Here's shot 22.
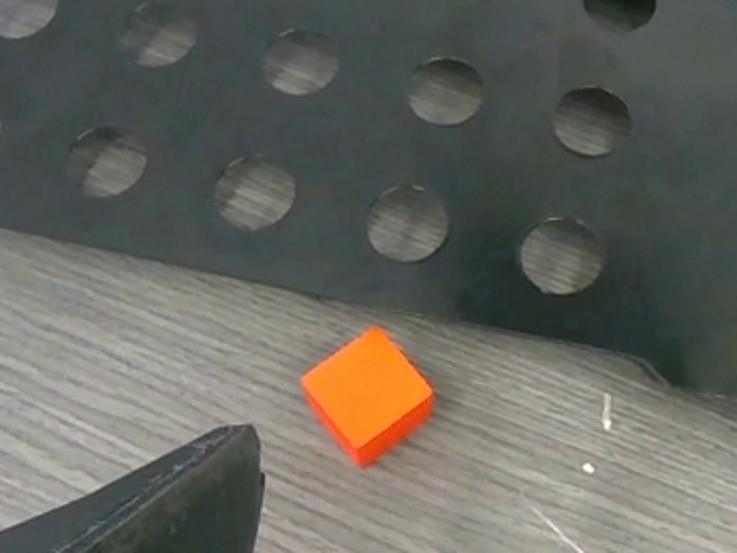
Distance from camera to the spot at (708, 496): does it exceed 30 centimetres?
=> No.
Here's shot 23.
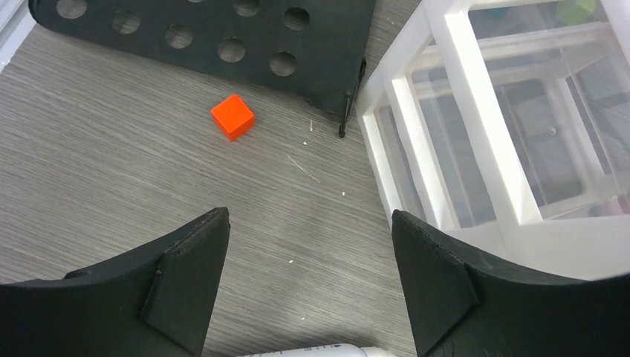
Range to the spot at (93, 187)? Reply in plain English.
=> Seen from the camera, the spot at (93, 187) lies at a depth of 24.4 centimetres.
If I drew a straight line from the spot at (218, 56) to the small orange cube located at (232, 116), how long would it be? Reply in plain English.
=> distance from the spot at (218, 56) to the small orange cube located at (232, 116) is roughly 6.5 centimetres
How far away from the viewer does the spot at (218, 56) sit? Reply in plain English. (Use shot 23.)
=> The camera is separated from the spot at (218, 56) by 27.6 centimetres.
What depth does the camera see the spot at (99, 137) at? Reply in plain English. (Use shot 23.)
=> The distance from the camera to the spot at (99, 137) comes out to 25.2 centimetres.
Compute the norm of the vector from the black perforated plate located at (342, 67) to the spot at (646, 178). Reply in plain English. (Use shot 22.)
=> The distance of the black perforated plate located at (342, 67) from the spot at (646, 178) is about 10.3 centimetres.
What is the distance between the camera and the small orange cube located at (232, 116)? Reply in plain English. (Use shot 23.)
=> The depth of the small orange cube located at (232, 116) is 25.2 centimetres.
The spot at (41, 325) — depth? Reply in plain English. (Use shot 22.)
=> The spot at (41, 325) has a depth from the camera of 27.8 centimetres.
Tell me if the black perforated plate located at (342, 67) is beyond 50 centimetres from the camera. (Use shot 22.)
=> No.
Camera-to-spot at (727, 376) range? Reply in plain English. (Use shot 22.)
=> The range from the camera to the spot at (727, 376) is 25.5 centimetres.
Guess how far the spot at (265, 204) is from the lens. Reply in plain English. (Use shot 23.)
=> The photo places the spot at (265, 204) at a depth of 26.5 centimetres.
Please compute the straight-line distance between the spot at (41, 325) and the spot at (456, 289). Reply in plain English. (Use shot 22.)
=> The vector from the spot at (41, 325) to the spot at (456, 289) has a length of 11.6 centimetres.
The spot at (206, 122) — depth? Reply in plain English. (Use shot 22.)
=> The range from the camera to the spot at (206, 122) is 30.1 centimetres.
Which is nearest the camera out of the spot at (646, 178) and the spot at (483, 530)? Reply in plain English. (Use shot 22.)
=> In the depth comparison of the spot at (646, 178) and the spot at (483, 530), the closer one is the spot at (483, 530).
